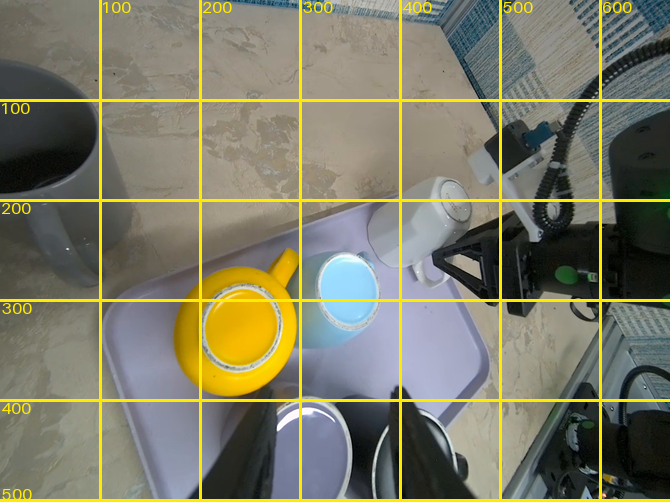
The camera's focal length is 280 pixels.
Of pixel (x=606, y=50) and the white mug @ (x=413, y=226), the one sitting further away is pixel (x=606, y=50).
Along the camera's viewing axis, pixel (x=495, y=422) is 38.2 centimetres out.
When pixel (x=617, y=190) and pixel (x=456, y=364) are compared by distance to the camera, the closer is pixel (x=617, y=190).
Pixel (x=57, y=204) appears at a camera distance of 16.6 centimetres.
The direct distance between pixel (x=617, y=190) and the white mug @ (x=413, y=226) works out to 16.6 centimetres.
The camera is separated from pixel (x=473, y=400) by 37.6 centimetres.
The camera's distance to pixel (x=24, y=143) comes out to 20.9 centimetres.
